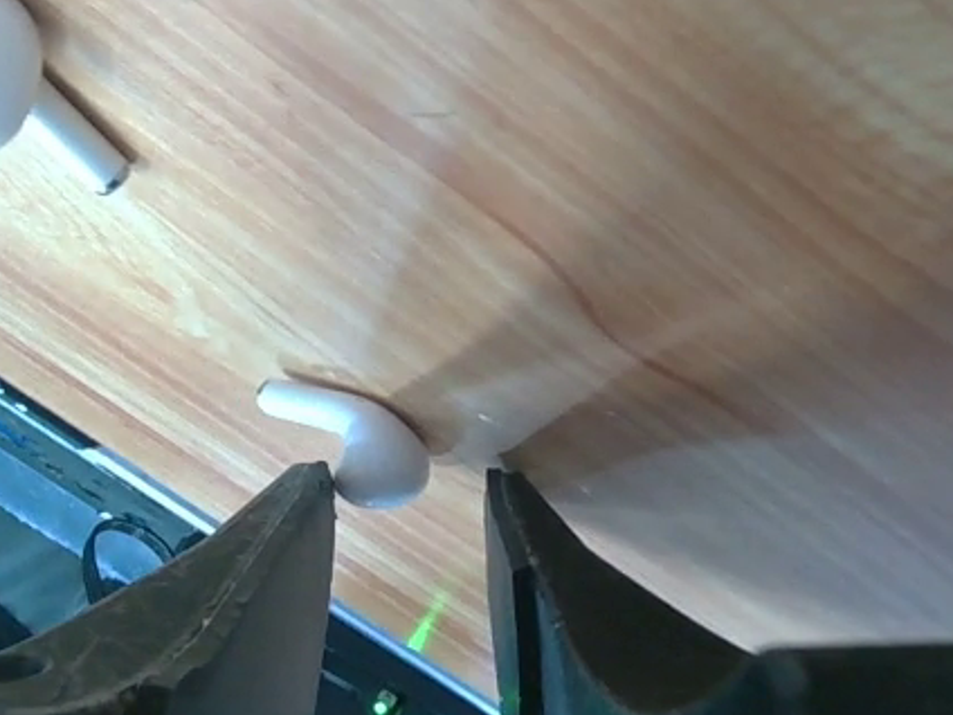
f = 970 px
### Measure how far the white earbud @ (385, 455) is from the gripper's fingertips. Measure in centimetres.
Distance is 0.7cm.

